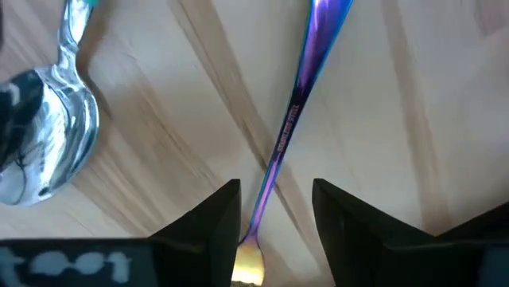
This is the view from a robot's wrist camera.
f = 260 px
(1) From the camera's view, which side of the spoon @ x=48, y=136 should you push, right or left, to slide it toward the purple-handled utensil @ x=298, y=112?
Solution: left
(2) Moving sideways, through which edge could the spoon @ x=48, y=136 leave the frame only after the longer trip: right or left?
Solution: right
